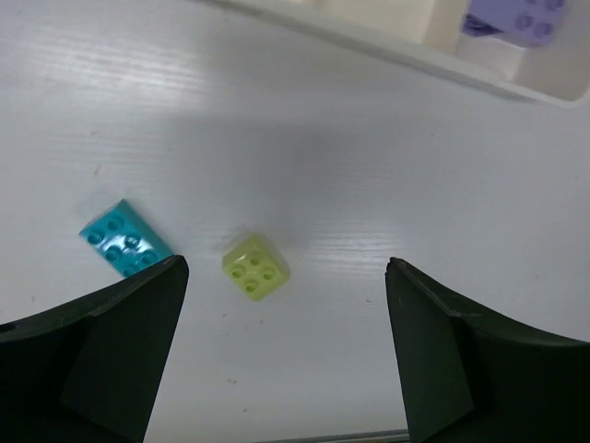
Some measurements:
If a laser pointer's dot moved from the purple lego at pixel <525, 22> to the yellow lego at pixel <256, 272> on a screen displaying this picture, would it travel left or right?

left

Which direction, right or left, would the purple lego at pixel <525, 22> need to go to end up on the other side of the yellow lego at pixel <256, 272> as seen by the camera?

left

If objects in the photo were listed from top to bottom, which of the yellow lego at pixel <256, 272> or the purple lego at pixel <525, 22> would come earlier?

the purple lego

